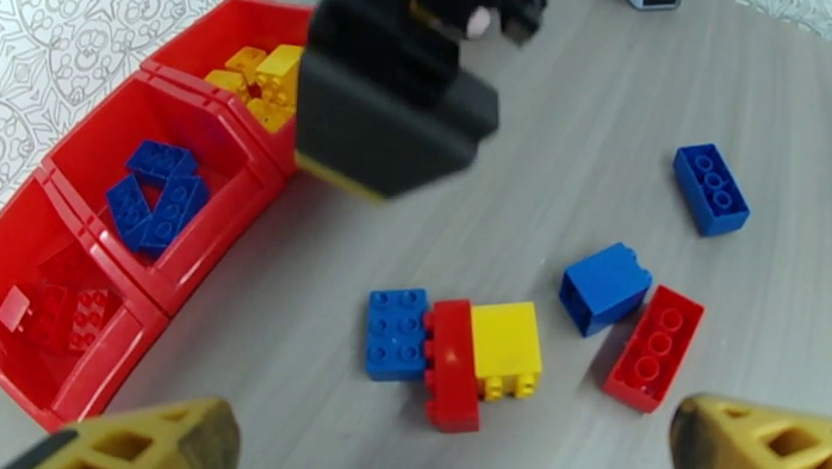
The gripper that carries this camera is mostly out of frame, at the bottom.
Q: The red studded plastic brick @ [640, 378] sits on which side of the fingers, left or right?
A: right
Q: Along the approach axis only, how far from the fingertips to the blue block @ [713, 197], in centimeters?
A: 19.9 cm
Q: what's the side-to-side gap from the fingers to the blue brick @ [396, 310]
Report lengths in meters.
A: left by 0.027 m
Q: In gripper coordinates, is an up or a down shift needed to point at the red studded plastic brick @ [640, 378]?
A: down
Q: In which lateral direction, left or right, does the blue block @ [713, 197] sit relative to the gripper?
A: right
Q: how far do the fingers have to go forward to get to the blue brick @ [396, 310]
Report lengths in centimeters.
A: 14.8 cm
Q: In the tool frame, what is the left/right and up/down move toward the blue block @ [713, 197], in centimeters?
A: right by 17.6 cm; down by 5.2 cm
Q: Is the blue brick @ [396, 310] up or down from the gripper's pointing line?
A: down
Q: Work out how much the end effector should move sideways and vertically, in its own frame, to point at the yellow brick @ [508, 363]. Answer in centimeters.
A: right by 2.9 cm; down by 9.3 cm
